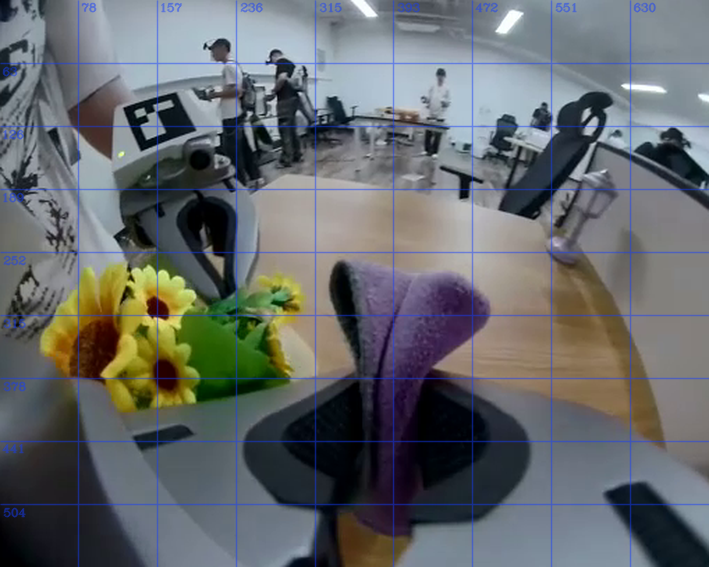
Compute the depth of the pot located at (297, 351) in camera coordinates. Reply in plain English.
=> Depth: 210 mm.
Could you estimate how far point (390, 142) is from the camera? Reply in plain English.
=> About 3902 mm.
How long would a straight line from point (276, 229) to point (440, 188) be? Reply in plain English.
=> Best guess: 2499 mm.
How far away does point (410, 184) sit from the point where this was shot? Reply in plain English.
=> Close to 2346 mm.
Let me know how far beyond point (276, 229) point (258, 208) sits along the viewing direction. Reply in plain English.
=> That's about 58 mm.
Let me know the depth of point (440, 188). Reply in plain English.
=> 2279 mm.
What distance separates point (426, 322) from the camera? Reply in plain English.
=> About 84 mm.
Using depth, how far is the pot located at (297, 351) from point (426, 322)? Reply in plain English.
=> Best guess: 163 mm.
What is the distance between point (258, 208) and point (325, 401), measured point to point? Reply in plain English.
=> Somewhere around 452 mm.
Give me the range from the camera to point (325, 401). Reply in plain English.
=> 72 mm or so.
